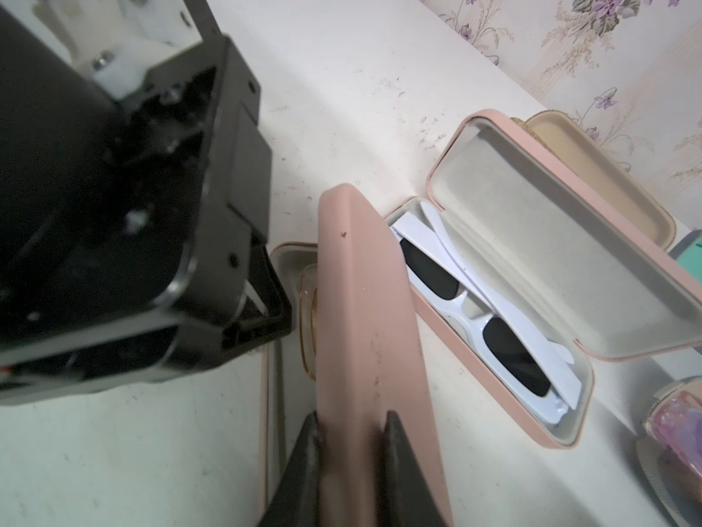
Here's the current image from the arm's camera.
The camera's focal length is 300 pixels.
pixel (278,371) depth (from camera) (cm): 13
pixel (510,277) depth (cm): 21
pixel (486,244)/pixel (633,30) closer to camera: pixel (486,244)
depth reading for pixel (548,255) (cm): 20
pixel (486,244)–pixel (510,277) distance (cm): 3
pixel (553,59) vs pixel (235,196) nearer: pixel (235,196)
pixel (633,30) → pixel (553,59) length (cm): 8
